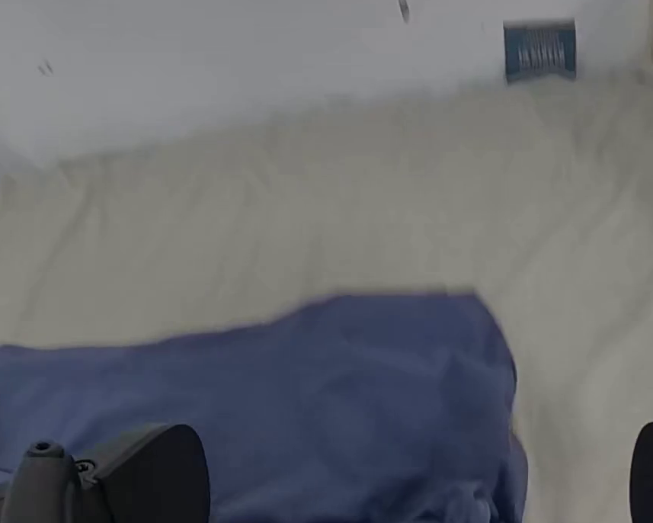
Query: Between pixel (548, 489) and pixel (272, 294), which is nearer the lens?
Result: Pixel (548, 489).
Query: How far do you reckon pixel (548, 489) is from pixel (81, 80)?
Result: 1.280 m.
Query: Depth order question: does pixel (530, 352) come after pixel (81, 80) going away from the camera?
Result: No.
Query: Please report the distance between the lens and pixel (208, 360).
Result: 0.388 m.
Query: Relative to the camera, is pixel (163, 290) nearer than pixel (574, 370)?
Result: No.
